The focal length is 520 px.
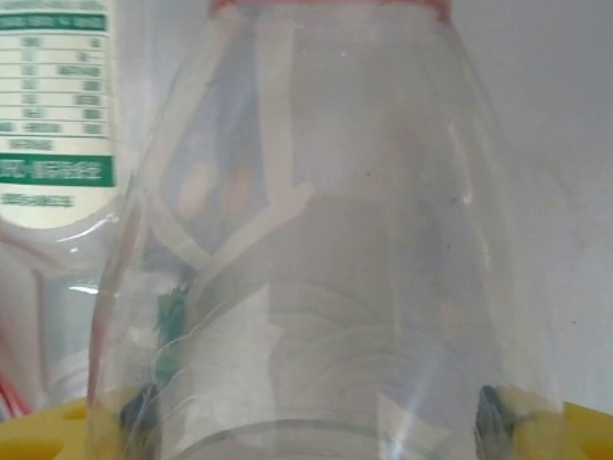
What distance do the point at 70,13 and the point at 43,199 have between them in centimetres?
4.2

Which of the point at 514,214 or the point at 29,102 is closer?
the point at 29,102

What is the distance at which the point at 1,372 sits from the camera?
201 mm

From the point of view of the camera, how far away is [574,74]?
0.147m

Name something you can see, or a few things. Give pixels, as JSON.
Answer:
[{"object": "green-and-white-labelled clear plastic bottle", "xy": [37, 74]}, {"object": "red-capped clear bottle", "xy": [315, 244]}]

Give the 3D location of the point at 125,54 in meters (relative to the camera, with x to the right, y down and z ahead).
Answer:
(-0.041, -0.040, 0.117)

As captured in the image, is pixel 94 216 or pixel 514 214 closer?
pixel 94 216

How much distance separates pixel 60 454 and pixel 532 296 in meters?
0.132

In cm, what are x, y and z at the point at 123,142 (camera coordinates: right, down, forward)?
(-4.2, -2.0, 11.8)

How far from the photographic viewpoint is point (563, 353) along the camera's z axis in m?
0.153

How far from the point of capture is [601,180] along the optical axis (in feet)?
0.484

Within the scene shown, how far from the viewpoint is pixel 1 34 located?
118mm

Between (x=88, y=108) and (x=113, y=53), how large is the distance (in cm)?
1.4

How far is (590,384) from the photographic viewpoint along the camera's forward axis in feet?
0.498

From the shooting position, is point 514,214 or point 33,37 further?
point 514,214

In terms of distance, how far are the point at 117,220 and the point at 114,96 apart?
1.14 inches

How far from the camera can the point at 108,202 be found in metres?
0.119

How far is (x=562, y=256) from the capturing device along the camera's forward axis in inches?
5.96
